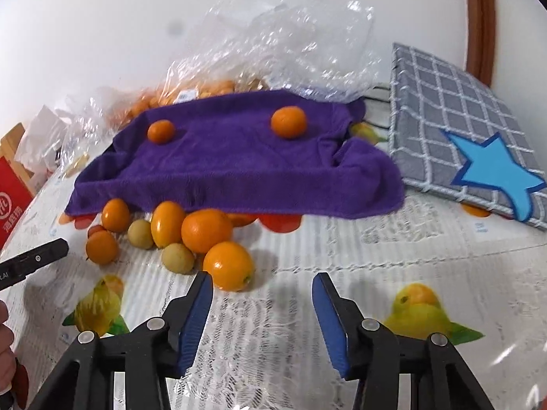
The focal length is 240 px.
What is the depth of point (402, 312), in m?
0.13
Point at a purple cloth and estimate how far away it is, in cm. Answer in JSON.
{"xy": [225, 160], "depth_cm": 27.2}
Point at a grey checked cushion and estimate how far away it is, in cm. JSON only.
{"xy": [435, 97], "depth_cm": 25.2}
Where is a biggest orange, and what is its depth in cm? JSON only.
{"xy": [207, 227], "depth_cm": 17.2}
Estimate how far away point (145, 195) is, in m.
0.22
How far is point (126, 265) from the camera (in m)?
0.20
